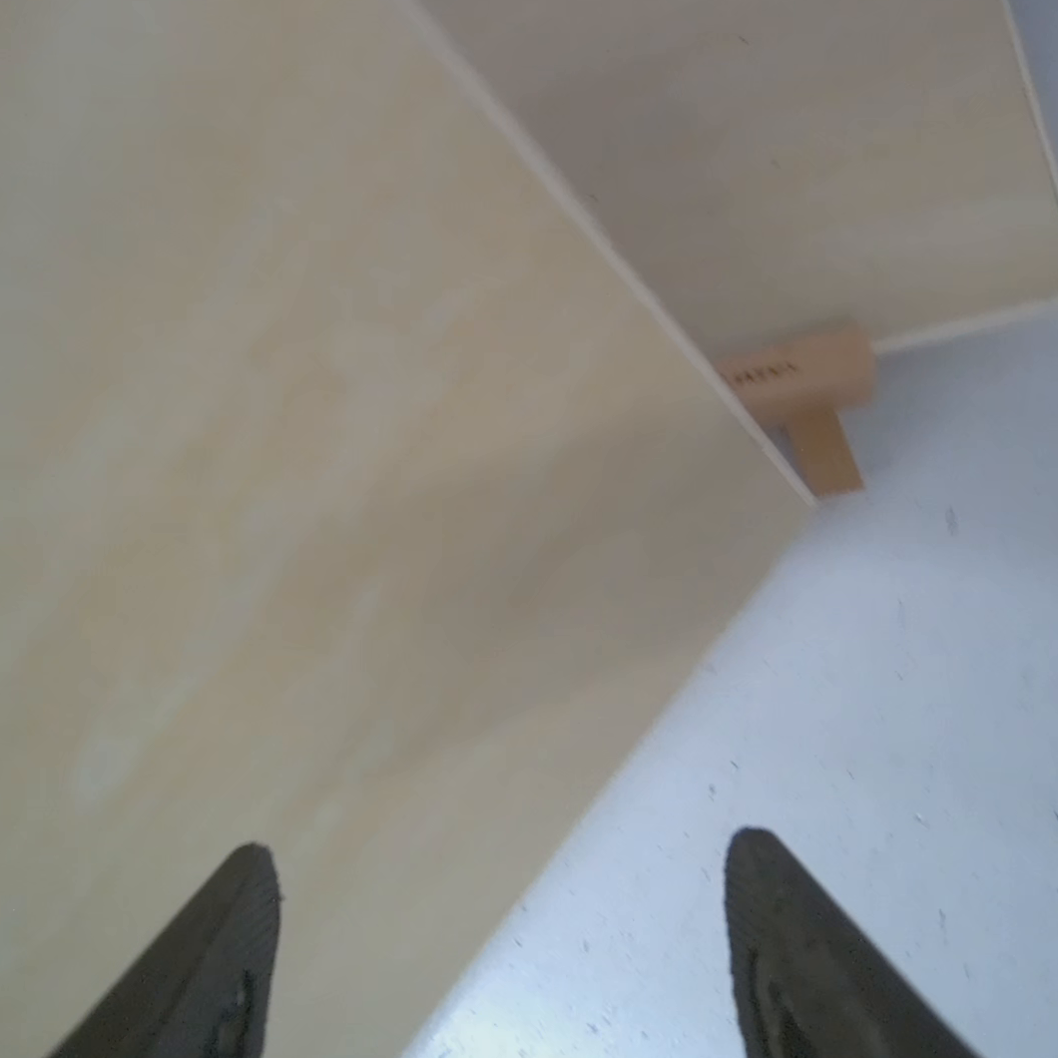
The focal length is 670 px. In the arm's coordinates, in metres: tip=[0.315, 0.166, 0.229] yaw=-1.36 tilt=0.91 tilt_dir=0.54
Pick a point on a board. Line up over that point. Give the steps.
Board: pixel (766, 0)
Going straight down, the gripper lands at: (646, 813)
Gap right in the picture ≈ 0.091 m
Gap up in the picture ≈ 0.317 m
Picture right, in the arm's axes = (cos(yaw), sin(yaw)) = (cos(-1.36), sin(-1.36)) = (0.209, -0.978)
Picture up, in the arm's axes = (-sin(yaw), cos(yaw)) = (0.978, 0.209)
Move = gap right × picture right + gap up × picture up = 0.091 × (0.209, -0.978) + 0.317 × (0.978, 0.209) = (0.329, -0.023) m
Goal = tip + move = (0.315, 0.166) + (0.329, -0.023) = (0.644, 0.143) m
Length of the move = √(0.329² + (-0.023)²) = 0.330 m
Already lined up (within 0.02 m)? 0.330 ≥ 0.02, so no
